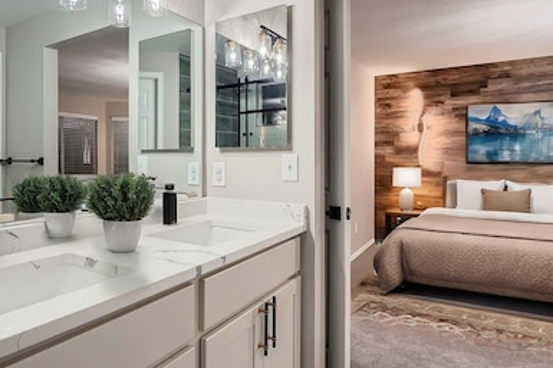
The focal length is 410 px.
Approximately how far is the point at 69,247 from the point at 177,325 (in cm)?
51

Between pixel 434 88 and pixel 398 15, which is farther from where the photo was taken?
pixel 434 88

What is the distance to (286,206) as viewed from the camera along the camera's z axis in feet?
6.50

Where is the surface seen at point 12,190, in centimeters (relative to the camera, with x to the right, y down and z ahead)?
(-94, 2, 133)

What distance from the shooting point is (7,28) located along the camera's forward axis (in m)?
1.29

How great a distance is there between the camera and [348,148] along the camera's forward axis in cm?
206

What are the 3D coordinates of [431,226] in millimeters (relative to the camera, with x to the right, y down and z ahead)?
(1450, 391, 4158)

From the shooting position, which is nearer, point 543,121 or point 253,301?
point 253,301

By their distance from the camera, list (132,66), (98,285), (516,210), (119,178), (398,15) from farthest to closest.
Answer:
(516,210) → (398,15) → (132,66) → (119,178) → (98,285)

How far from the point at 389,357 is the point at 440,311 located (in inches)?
40.2

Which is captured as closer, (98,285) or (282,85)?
(98,285)

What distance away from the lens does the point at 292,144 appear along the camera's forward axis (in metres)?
1.96

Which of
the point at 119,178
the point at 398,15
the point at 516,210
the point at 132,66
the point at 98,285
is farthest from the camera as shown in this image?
the point at 516,210

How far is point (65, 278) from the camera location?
1220mm

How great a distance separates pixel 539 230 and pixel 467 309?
1.07 metres

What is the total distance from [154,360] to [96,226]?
729mm

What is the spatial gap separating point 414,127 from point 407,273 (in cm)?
245

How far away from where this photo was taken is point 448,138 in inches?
218

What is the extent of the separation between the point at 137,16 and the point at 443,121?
4.67 meters

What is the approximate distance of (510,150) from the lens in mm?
5268

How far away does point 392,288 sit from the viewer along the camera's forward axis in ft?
12.6

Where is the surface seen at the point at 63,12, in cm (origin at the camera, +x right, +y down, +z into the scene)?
(-83, -67, 146)

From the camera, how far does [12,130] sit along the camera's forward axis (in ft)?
4.33
